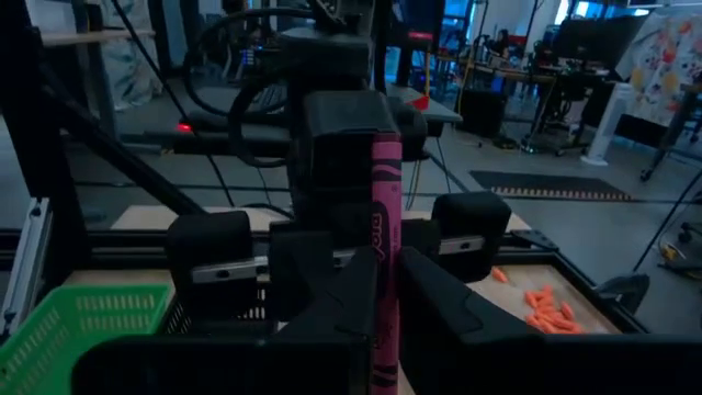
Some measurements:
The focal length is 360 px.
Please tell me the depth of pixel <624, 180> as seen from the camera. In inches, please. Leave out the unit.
144.1
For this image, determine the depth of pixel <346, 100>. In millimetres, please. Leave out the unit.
187
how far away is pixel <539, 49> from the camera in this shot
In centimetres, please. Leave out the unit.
413.5
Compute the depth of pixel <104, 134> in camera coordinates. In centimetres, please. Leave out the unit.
41.1
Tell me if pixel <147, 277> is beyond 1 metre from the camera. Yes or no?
no
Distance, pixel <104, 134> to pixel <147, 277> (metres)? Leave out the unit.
0.191
